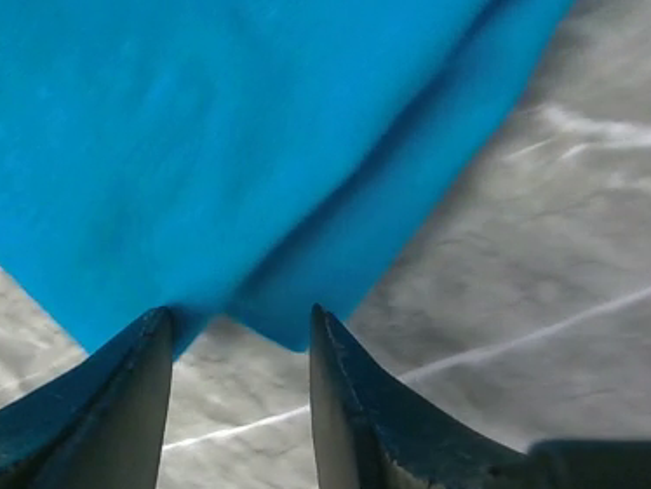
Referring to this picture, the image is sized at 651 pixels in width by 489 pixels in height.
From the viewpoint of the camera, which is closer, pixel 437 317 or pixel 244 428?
pixel 437 317

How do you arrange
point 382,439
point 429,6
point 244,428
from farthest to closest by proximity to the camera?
point 244,428, point 429,6, point 382,439

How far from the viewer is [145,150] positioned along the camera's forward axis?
146 mm

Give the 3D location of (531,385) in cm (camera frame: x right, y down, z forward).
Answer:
(4.5, 3.1, 15.6)

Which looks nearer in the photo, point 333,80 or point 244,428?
point 333,80

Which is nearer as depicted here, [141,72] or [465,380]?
[141,72]

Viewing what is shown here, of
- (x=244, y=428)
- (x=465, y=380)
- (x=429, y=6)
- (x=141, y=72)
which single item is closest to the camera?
(x=429, y=6)

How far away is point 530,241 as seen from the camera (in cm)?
14.3

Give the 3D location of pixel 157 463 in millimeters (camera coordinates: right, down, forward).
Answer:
(-32, 42, 130)

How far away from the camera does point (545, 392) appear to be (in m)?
0.156

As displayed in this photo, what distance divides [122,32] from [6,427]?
0.292ft

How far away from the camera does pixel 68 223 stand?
0.518 ft

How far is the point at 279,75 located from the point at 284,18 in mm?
11

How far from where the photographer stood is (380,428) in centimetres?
8.4

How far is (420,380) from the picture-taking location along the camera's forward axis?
6.54 inches

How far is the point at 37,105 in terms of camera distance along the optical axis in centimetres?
15.0

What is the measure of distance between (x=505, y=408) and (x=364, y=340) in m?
0.035

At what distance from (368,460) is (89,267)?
0.353 ft

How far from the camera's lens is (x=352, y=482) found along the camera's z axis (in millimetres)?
78

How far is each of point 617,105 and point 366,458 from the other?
0.283ft

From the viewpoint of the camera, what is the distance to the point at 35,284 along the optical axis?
0.550 ft

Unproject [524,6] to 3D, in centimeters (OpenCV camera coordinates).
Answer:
(3.4, -4.1, 12.1)

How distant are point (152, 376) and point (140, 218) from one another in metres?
0.044
